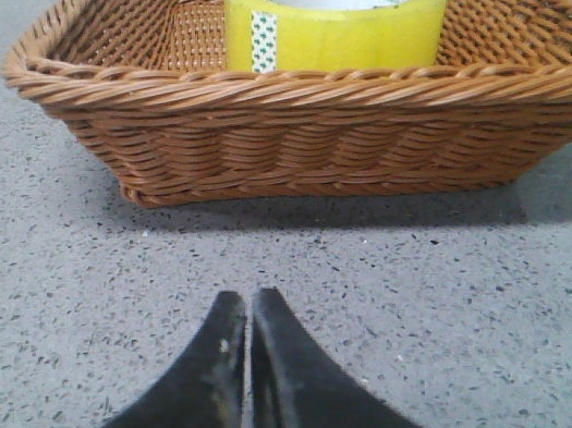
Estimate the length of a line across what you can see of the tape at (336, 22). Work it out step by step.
Actual size ~ 10.7 cm
Edge pixels: (224, 21), (444, 15)
Size in the image = sqrt((444 - 224)**2 + (21 - 15)**2) = 220 px
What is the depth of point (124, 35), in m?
0.30
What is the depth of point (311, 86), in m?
0.17
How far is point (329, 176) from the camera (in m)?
0.22
